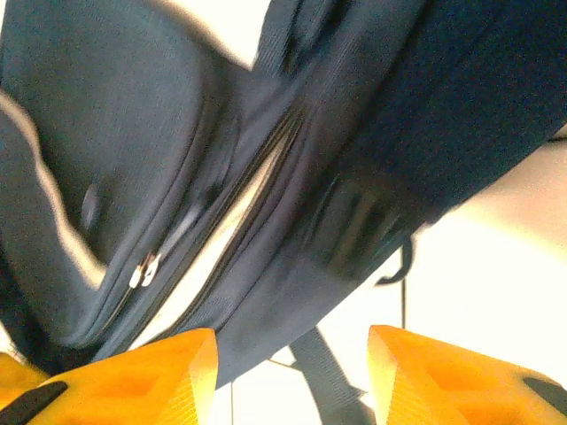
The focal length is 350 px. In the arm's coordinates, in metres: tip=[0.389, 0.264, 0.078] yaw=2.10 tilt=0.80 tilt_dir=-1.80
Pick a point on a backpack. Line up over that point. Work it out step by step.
Backpack: at (186, 189)
Going straight down, the gripper lands at: (383, 304)
Gap right in the image ≈ -0.095 m
Gap up in the image ≈ 0.054 m
Image right, in the arm's axes = (cos(yaw), sin(yaw)) = (cos(2.10), sin(2.10)) = (-0.505, 0.863)
Image up, in the arm's axes = (-sin(yaw), cos(yaw)) = (-0.863, -0.505)
Move = gap right × image right + gap up × image up = -0.095 × (-0.505, 0.863) + 0.054 × (-0.863, -0.505) = (0.001, -0.109) m
Target = tip + move = (0.389, 0.264) + (0.001, -0.109) = (0.390, 0.155) m
Distance to move = √(0.001² + (-0.109)²) = 0.109 m
Lined up before the move (within 0.02 m)? 0.109 ≥ 0.02, so no
